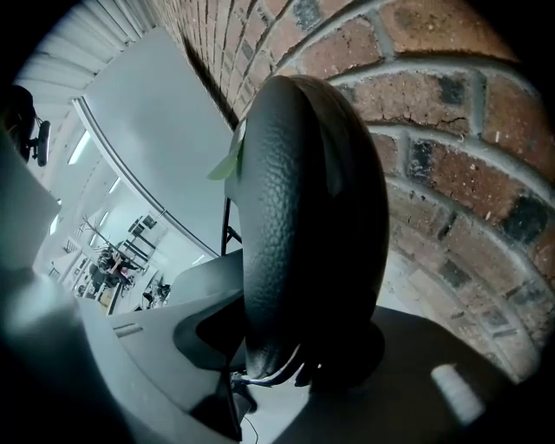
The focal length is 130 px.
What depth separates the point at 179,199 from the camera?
54.8 centimetres

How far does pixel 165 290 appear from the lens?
3.513 ft

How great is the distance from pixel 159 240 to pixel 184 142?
325.5 centimetres

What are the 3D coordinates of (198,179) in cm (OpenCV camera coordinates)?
(-37.9, -21.6, 54.7)

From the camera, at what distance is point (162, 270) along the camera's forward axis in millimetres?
1505

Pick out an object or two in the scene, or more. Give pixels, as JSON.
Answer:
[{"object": "backrest", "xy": [303, 218]}]

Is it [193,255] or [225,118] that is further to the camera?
[193,255]

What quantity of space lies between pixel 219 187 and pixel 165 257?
2.124 m

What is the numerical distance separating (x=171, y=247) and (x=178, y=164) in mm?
2176

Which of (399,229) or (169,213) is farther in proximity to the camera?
(169,213)

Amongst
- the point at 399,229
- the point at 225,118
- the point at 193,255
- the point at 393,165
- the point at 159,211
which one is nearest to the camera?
the point at 393,165

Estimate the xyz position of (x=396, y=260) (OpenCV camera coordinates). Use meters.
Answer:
(0.214, 0.064, 0.183)

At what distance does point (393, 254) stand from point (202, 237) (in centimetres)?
82.7

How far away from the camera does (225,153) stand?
53.8 cm

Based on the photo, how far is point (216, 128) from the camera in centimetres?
46.7

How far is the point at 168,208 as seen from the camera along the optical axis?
1.786ft

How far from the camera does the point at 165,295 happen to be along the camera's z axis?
103.8 cm

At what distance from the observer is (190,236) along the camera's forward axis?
0.660 meters
